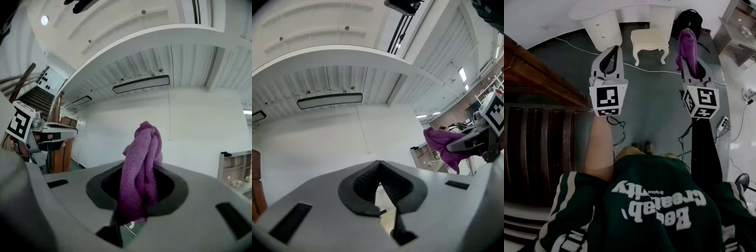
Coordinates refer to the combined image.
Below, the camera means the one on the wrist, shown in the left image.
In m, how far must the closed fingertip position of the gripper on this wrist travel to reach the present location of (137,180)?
0.034

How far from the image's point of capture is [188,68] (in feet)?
2.822

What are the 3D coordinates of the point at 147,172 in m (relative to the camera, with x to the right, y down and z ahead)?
(0.024, 0.057, 0.079)

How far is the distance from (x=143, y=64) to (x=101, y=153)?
2.293 metres

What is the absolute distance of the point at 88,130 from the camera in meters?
2.569

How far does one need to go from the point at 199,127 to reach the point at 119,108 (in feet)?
6.395

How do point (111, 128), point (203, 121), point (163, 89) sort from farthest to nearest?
point (111, 128)
point (163, 89)
point (203, 121)

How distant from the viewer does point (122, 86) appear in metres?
1.359

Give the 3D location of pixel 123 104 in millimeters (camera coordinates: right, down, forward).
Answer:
(-83, -597, 2039)

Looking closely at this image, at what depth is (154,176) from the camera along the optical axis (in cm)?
7.5

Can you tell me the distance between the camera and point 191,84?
1149 millimetres

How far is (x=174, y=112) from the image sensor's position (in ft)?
4.160

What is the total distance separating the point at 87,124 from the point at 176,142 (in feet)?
9.394

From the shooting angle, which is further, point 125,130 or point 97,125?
point 97,125

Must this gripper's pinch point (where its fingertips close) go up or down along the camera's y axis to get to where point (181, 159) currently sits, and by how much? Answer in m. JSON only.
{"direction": "down", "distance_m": 0.528}

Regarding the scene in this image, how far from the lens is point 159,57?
91.5 centimetres

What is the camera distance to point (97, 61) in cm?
100.1

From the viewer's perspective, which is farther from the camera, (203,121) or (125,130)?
(125,130)

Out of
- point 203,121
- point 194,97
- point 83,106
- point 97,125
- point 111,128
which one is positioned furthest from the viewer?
point 83,106

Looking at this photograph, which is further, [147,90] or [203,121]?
[147,90]

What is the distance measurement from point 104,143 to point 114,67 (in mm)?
1842

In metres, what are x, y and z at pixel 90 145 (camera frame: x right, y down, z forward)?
(-1.152, 0.633, 2.290)

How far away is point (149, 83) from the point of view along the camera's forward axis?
113.3cm

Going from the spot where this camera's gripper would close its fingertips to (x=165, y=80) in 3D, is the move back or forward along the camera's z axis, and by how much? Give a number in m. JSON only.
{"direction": "forward", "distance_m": 0.870}

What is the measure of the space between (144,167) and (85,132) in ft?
9.828

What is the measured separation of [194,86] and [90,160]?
342.7 cm

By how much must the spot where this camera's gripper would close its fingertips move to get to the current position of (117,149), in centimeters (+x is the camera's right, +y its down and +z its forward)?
(-20.7, 49.7, 161.2)
